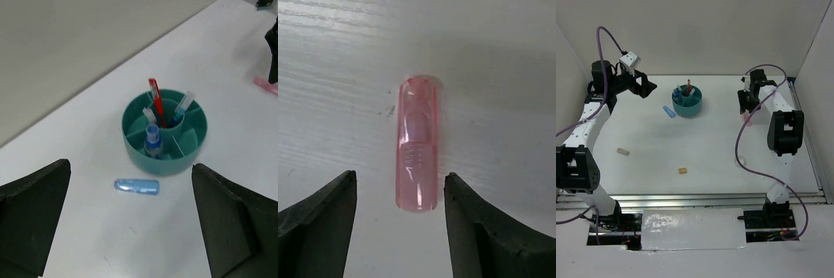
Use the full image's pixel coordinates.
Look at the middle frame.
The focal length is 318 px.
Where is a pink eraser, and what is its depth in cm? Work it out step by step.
Location: (418, 144)
Edges: (396, 143), (438, 143)
Size in the image = 438 - 396 = 42 px
Physical size ≈ 2.5 cm
Depth = focal length × physical size / size in the image = 318 × 2.5 / 42 = 18.9 cm
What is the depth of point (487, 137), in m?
0.19
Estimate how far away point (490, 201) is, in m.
0.21
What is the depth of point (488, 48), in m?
0.17
